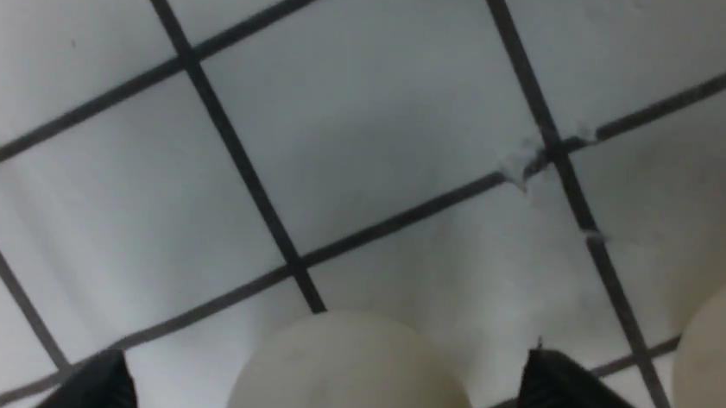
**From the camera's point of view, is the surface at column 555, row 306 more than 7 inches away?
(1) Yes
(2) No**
2

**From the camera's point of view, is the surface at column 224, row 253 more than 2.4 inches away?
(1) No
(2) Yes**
2

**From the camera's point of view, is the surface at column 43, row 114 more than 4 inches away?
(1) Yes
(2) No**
1

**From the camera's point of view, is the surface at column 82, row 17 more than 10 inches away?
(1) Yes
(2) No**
2

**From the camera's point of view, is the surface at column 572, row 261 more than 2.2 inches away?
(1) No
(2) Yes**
2

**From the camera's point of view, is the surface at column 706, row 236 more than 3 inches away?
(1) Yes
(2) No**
1

